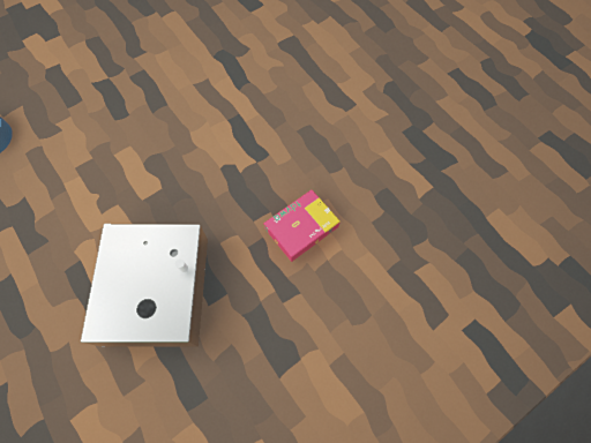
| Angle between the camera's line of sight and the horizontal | 67 deg |
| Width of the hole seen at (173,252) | 0.3 in |
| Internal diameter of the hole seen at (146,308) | 0.7 in |
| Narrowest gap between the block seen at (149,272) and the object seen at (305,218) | 2.2 in |
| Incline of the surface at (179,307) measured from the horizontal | 0 deg |
